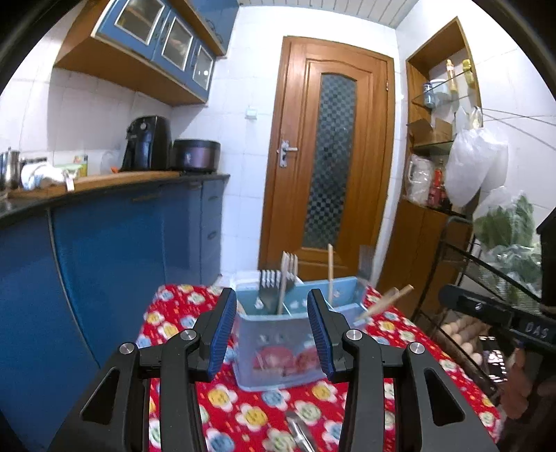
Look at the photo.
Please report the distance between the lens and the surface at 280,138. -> The surface at 280,138 lies at roughly 1.334 m from the camera.
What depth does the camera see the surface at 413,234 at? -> The estimated depth of the surface at 413,234 from the camera is 1.049 m.
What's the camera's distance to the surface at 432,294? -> From where the picture was taken, the surface at 432,294 is about 0.777 m away.
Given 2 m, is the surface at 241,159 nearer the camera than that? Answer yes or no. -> yes
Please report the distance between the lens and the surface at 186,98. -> From where the picture was taken, the surface at 186,98 is about 1.147 m away.
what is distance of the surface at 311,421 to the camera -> Measured from the camera, the surface at 311,421 is 0.201 m away.
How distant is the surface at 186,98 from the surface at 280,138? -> The distance separating the surface at 280,138 and the surface at 186,98 is roughly 0.721 m.
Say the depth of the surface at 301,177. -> From the viewpoint of this photo, the surface at 301,177 is 1.401 m away.
